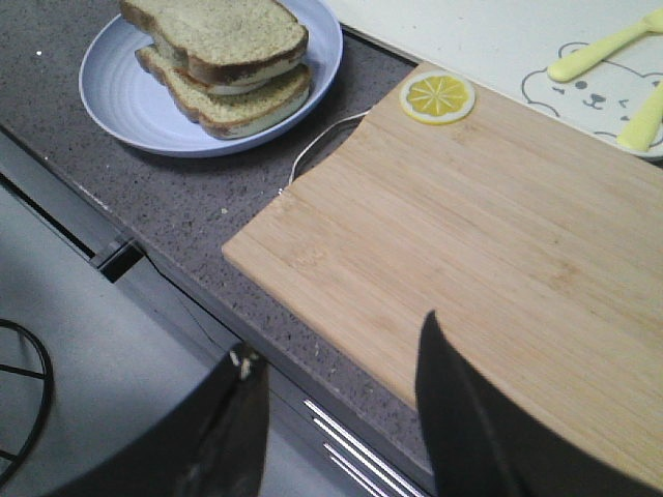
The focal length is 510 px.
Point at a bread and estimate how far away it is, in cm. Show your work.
Pixel: (229, 41)
Endpoints: (157, 46), (307, 46)
Size in the image = 307 − 157 = 150 px
Physical size ≈ 11.6 cm
Distance from the camera = focal length × physical size / size in the image = 510 × 11.6 / 150 = 39.4 cm
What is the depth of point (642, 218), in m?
0.33
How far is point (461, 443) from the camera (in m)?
0.09
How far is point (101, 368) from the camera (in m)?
1.20
